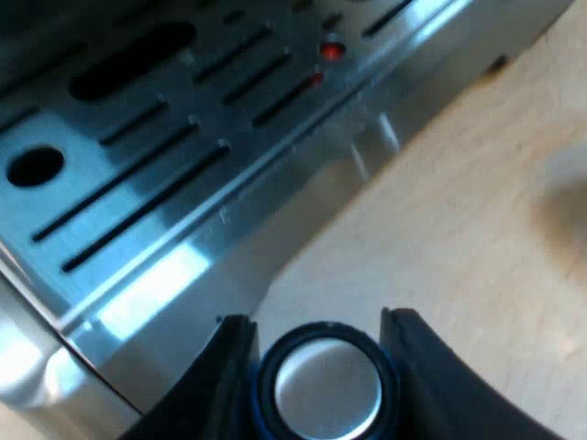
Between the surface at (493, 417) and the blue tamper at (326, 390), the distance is 0.028 m.
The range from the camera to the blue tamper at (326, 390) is 0.093 m.
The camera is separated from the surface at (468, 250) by 0.234 m.
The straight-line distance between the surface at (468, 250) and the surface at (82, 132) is 0.157 m.
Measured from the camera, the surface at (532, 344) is 0.213 m away.
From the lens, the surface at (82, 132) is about 0.194 m away.
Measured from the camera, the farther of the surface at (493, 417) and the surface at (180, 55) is the surface at (180, 55).
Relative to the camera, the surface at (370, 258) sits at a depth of 0.232 m.
